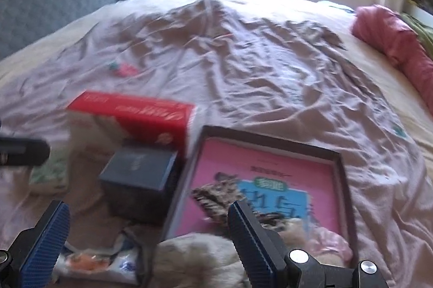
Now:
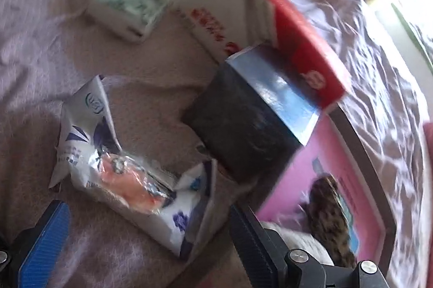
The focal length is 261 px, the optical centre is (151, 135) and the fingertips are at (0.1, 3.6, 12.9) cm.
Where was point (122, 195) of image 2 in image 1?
[86, 269]
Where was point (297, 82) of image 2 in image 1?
[157, 147]
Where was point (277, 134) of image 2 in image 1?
[145, 196]
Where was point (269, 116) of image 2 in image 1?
[135, 189]
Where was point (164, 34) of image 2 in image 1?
[78, 175]
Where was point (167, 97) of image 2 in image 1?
[98, 209]
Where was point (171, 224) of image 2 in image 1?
[120, 270]
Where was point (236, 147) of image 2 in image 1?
[141, 214]
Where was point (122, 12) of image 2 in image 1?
[46, 182]
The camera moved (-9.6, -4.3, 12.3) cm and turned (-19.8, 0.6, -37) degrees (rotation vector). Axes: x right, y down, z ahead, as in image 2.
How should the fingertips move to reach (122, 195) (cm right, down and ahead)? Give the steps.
In image 1: (86, 269)
Lens distortion: too large to triangulate
Depth by eye ≈ 13.2 cm
Right of the camera = (x - centre x) * depth / focal length = (122 - 151) * 13.2 / 261 = -1.5 cm
Down from the camera = (y - centre y) * depth / focal length = (195 - 135) * 13.2 / 261 = 3.0 cm
Offset = (right, down, depth) - fingertips = (-1.5, 3.0, 13.2) - (0.1, 3.6, 12.9) = (-1.6, -0.6, 0.3) cm
If I closed now, would that point be between the fingertips? yes
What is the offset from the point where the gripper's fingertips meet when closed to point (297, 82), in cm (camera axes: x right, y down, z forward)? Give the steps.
In image 1: (157, 147)
Lens distortion: too large to triangulate
Depth by eye ≈ 18.0 cm
Right of the camera ≈ 11.6 cm
Down from the camera ≈ -4.2 cm
Offset = (right, down, depth) - fingertips = (11.6, -4.2, 18.0) - (0.1, 3.6, 12.9) = (11.5, -7.8, 5.1) cm
If I closed now, would that point be between the fingertips? no
